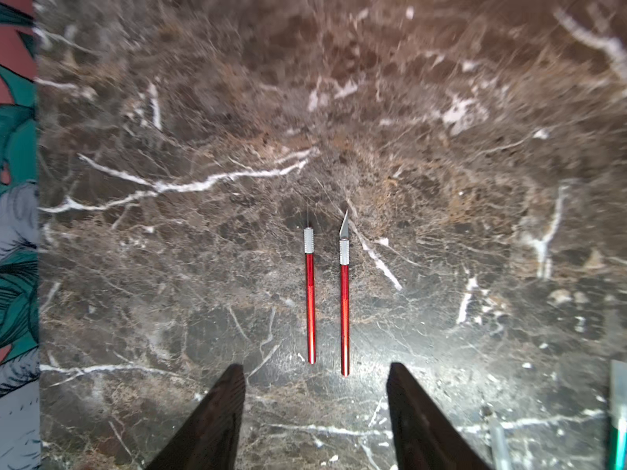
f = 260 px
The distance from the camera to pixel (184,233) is 25.4 centimeters.
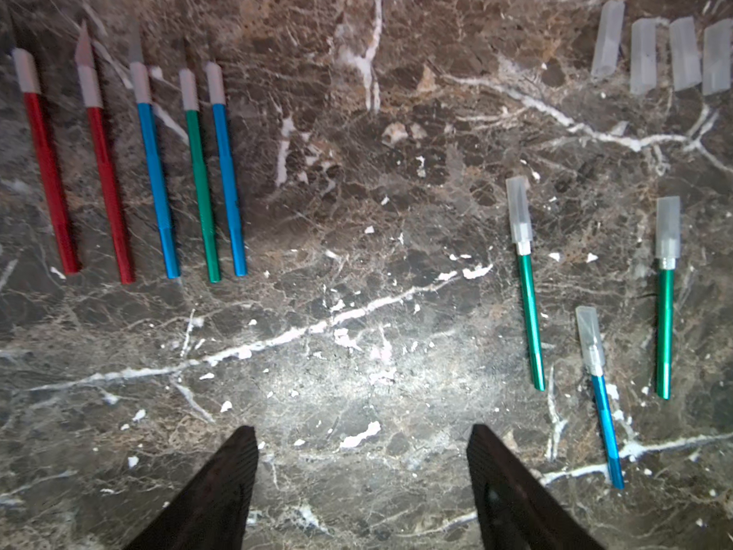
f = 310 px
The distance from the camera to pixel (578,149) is 21.2 centimeters.
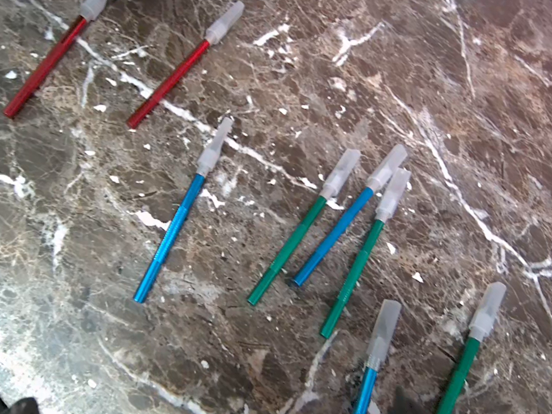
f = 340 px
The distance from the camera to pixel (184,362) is 21.6 centimeters.
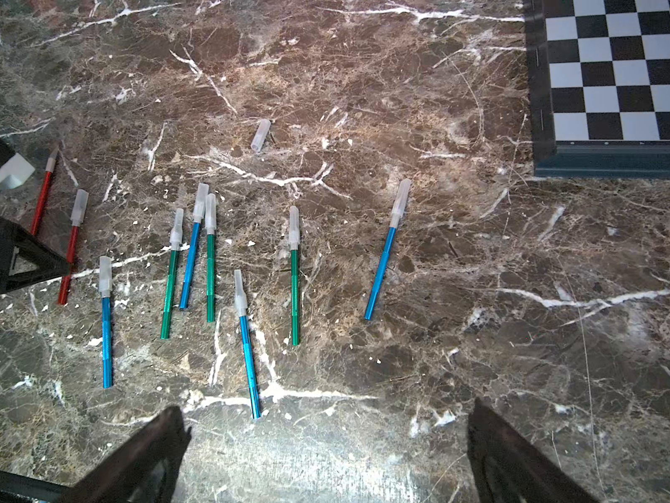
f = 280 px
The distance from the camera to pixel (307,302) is 29.8 centimeters.
